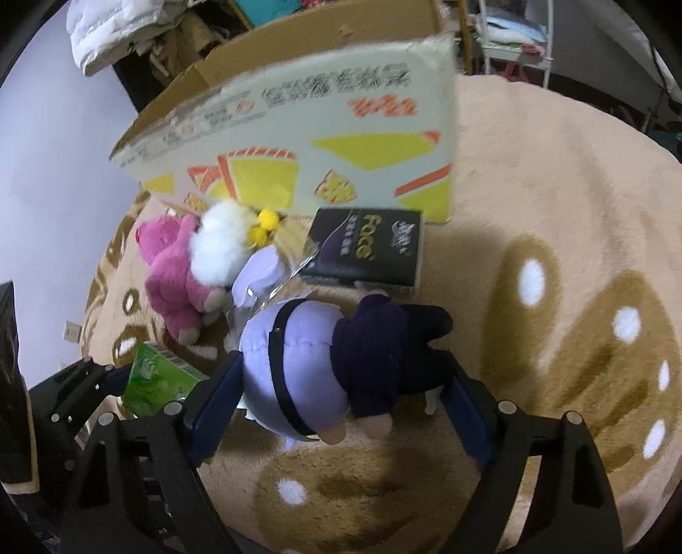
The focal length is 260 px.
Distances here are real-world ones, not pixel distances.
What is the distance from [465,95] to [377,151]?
0.583 feet

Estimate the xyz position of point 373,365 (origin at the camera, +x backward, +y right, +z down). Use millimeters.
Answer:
(-93, 12, 30)

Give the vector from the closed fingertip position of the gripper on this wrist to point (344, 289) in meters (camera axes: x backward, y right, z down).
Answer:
(-0.028, 0.002, -0.033)

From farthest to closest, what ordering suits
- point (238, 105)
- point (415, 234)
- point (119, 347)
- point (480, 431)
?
point (119, 347), point (415, 234), point (238, 105), point (480, 431)

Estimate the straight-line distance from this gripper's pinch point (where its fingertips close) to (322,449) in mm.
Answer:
63

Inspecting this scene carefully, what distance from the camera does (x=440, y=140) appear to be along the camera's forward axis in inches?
3.55

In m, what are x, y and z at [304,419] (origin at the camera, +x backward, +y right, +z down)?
(-0.099, -0.015, 0.057)

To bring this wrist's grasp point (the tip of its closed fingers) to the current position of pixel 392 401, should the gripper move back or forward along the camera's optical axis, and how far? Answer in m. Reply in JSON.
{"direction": "back", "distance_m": 0.033}

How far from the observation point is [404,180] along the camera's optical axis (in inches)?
4.74

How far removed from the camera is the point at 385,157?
0.356 ft

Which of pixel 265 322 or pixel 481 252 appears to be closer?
pixel 265 322

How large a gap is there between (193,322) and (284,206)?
0.112 metres

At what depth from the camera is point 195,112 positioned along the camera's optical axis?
93mm

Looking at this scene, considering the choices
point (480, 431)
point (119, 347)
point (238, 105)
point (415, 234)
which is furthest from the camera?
point (119, 347)

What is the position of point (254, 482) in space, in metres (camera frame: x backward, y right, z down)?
(-0.137, -0.059, 0.139)

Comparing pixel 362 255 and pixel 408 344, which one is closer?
pixel 408 344

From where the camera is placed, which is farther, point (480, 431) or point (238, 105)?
point (238, 105)

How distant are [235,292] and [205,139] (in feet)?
0.305

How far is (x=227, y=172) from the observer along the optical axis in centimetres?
14.3

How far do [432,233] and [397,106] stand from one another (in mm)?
86

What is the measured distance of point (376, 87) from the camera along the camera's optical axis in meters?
0.073

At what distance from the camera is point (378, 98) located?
0.078 m

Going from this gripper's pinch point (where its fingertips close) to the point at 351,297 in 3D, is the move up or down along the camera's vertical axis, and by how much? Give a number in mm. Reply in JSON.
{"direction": "up", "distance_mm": 28}

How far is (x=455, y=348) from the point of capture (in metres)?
0.127

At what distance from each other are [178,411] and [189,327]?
12.5 cm

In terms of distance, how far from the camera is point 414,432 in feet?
0.390

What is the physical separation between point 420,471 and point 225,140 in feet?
0.668
